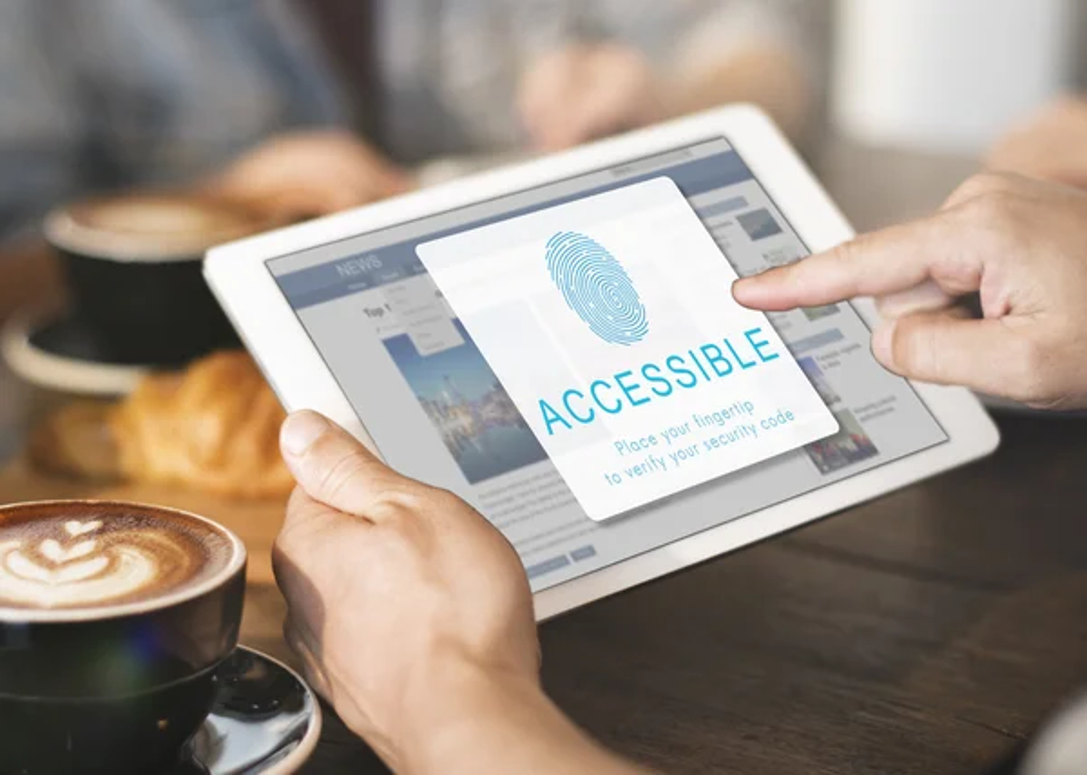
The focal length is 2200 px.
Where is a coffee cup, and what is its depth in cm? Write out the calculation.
Pixel: (147, 272)
Opposite edges: (55, 210), (236, 337)
Size in the image = √((236 - 55)² + (337 - 210)²) = 221 px
Real size ≈ 10.6 cm
Depth = focal length × real size / size in the image = 2200 × 10.6 / 221 = 105.5 cm
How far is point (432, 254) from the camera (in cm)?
83.7
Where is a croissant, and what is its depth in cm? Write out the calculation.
Pixel: (182, 433)
Opposite edges: (31, 446), (281, 422)
Size in the image = √((281 - 31)² + (446 - 422)²) = 251 px
Real size ≈ 11.3 cm
Depth = focal length × real size / size in the image = 2200 × 11.3 / 251 = 99.0 cm
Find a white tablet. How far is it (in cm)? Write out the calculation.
Pixel: (596, 352)
Opposite edges: (211, 281), (993, 428)
Size in the image = √((993 - 211)² + (428 - 281)²) = 796 px
Real size ≈ 30.2 cm
Depth = focal length × real size / size in the image = 2200 × 30.2 / 796 = 83.5 cm
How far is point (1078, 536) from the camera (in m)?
0.94
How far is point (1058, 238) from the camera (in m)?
0.84
